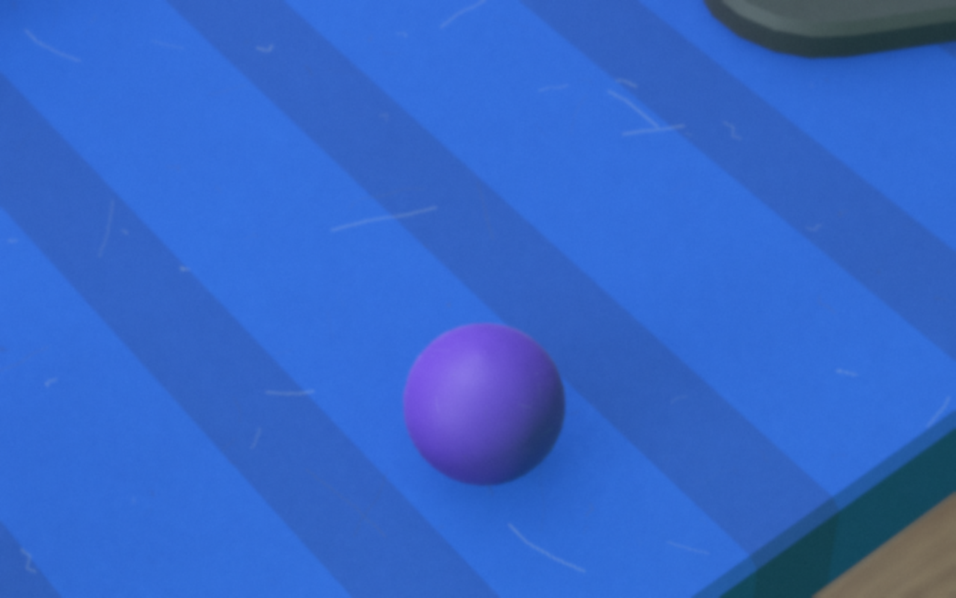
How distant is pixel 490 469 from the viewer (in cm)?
38.1

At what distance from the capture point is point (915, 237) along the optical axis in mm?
431

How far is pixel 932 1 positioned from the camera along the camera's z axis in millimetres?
459

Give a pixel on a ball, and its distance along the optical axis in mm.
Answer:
(484,404), 376 mm

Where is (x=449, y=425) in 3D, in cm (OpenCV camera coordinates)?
(-0.5, 2.1, 37.8)

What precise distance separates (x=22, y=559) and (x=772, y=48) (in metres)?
0.183

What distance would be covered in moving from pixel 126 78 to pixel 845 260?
0.151 meters

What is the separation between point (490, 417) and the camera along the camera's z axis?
0.376 metres

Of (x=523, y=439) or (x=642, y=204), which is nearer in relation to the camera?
(x=523, y=439)

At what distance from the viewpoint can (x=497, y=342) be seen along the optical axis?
0.381m

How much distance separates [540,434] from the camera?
1.249 feet

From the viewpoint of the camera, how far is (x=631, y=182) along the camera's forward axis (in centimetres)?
44.2

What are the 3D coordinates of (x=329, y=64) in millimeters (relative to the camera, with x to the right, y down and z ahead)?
(-30, -48, 466)

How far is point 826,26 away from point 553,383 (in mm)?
115

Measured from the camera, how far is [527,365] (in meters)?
0.380

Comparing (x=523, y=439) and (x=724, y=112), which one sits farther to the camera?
(x=724, y=112)

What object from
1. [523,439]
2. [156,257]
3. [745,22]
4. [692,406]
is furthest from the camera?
[745,22]

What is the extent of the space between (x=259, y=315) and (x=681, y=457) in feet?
0.274
